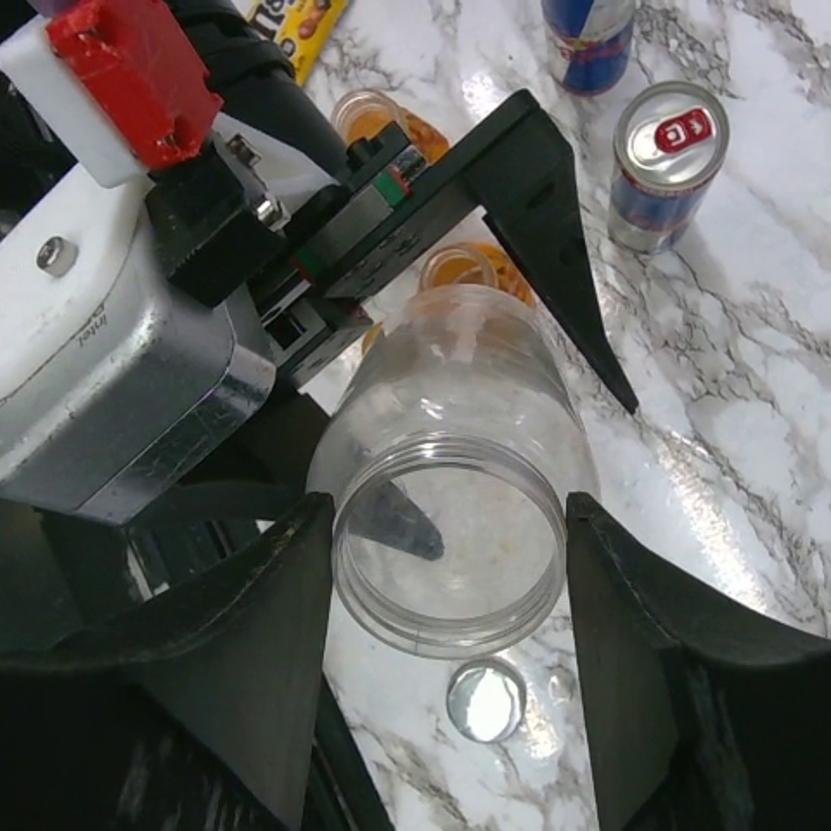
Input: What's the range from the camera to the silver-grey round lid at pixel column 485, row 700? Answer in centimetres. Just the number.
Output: 46.2
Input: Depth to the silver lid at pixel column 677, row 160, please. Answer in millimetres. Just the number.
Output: 310
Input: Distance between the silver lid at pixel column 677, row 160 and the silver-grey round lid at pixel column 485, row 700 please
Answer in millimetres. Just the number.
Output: 357
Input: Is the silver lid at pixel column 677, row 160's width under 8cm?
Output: yes
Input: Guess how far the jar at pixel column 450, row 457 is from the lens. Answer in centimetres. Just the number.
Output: 14.1
